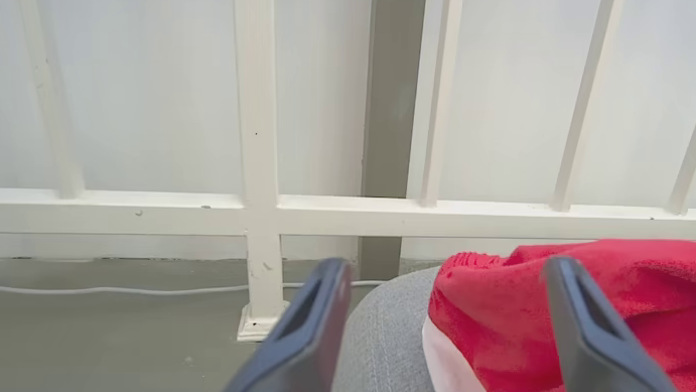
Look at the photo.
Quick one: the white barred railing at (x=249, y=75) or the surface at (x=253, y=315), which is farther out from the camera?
Of the surface at (x=253, y=315) and the white barred railing at (x=249, y=75), the more remote from the camera is the surface at (x=253, y=315).

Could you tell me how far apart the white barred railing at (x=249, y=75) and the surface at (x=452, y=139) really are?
The direct distance between the white barred railing at (x=249, y=75) and the surface at (x=452, y=139) works out to 40.5 cm.

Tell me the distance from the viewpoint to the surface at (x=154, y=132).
From the lens, the surface at (x=154, y=132) is about 81.1 cm away.

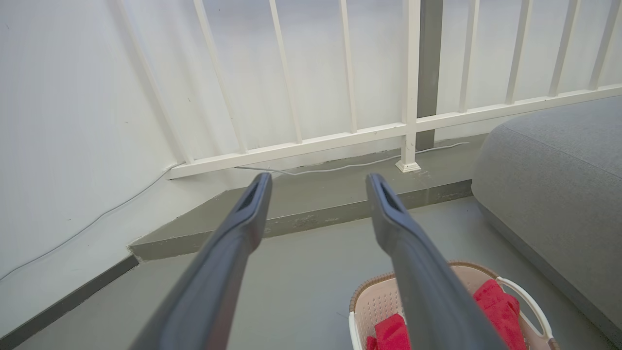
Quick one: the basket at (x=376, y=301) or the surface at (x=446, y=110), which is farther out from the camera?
Of the surface at (x=446, y=110) and the basket at (x=376, y=301), the more remote from the camera is the surface at (x=446, y=110).

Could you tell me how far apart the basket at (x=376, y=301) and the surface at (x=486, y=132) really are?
The direct distance between the basket at (x=376, y=301) and the surface at (x=486, y=132) works out to 100.9 cm.

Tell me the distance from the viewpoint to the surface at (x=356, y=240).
From the lens, the surface at (x=356, y=240) is about 73.2 cm away.

